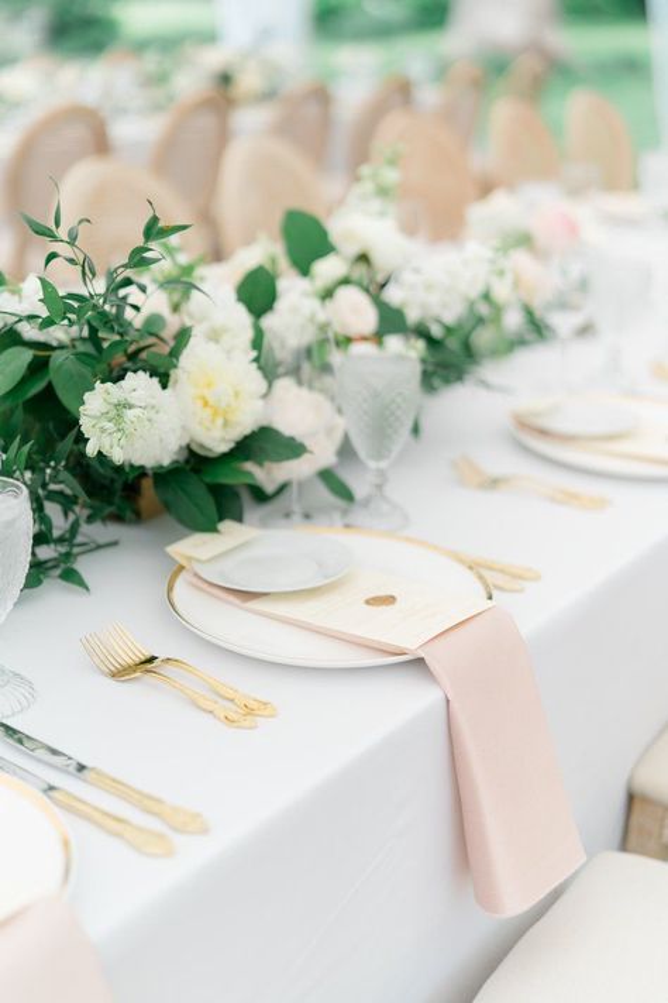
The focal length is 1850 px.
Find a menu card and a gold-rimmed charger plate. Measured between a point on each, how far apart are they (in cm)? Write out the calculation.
Menu card: pixel (364, 608), depth ≈ 164.3 cm
Gold-rimmed charger plate: pixel (310, 642), depth ≈ 160.2 cm
Difference in the image plane ≈ 5.4 cm
Depth difference = 164.3 − 160.2 = 4.1 cm
Straight-line distance = √(difference in the image plane² + depth difference²) = √(5.4² + 4.1²) = 6.8 cm
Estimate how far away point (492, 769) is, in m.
1.573
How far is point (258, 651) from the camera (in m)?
1.583
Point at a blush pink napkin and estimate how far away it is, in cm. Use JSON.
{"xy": [495, 759], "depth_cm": 157.6}
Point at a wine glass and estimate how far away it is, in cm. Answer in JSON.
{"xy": [378, 425], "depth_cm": 186.9}
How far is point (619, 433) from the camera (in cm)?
216.0
